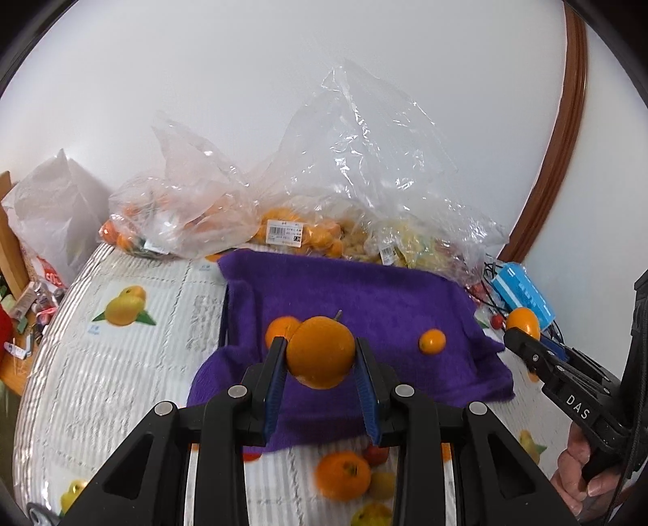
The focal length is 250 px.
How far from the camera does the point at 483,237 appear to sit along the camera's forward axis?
0.236 metres

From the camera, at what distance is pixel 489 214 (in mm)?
524

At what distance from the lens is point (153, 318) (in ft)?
0.755

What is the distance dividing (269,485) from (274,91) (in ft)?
1.644

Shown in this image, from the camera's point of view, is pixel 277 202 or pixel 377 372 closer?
pixel 377 372

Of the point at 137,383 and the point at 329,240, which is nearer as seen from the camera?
the point at 137,383

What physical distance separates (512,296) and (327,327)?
46.5 cm

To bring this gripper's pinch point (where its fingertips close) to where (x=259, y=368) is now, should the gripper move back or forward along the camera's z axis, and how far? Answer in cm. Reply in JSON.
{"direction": "back", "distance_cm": 3.6}

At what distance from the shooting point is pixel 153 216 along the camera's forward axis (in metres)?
0.261

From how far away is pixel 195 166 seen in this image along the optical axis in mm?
222

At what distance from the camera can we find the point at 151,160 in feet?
1.131

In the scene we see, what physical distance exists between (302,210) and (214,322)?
7.41 inches

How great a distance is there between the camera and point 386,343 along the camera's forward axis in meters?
0.282

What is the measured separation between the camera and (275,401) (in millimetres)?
82

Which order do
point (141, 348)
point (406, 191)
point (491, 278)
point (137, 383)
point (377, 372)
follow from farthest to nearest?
point (491, 278)
point (406, 191)
point (141, 348)
point (137, 383)
point (377, 372)

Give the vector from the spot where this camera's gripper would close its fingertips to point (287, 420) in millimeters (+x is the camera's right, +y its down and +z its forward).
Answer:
(-23, 66, 30)

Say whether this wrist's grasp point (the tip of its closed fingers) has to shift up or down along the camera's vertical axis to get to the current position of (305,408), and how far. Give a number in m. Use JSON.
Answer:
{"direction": "down", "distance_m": 0.079}

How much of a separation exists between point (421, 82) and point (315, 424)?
1.727 feet

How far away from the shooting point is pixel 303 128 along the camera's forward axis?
23.0 cm

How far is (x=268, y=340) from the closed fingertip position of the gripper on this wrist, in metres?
0.106

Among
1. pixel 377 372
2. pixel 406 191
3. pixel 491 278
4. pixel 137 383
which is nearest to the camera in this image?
pixel 377 372

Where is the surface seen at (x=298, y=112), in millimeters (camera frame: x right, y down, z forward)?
(-23, -185, 227)

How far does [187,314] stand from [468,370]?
35.1 cm

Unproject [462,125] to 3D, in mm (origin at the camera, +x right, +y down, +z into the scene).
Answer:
(292, -318, 373)

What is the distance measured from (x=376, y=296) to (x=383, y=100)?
0.268 meters

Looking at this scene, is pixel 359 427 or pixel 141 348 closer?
pixel 359 427

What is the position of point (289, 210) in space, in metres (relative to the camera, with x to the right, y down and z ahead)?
(-0.041, -0.098, 0.333)
